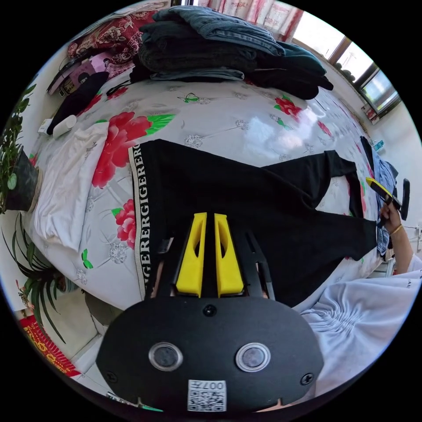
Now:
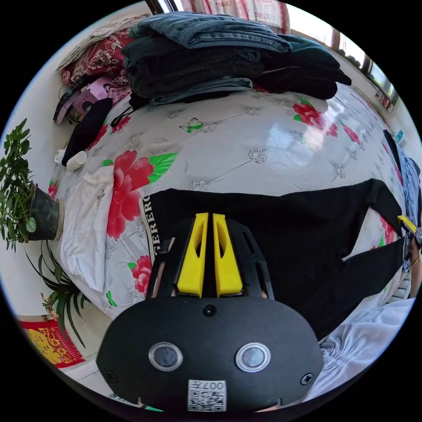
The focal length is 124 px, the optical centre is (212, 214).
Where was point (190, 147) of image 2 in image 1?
[187, 112]
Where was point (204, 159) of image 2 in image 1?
[199, 121]
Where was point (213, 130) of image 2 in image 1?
[208, 103]
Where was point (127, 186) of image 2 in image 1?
[122, 138]
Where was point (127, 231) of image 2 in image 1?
[116, 176]
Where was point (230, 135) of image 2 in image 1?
[221, 108]
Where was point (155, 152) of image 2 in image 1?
[154, 113]
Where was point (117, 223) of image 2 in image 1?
[105, 171]
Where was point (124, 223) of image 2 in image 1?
[114, 170]
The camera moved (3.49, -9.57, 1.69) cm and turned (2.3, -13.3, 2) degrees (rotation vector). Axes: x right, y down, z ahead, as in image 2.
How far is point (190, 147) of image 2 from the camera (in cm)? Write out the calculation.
Match in image 1: (187, 112)
Lens distortion: too large to triangulate
Depth ≈ 24.2 cm
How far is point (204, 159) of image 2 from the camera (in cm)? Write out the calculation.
Match in image 1: (199, 121)
Lens distortion: too large to triangulate
Depth ≈ 23.2 cm
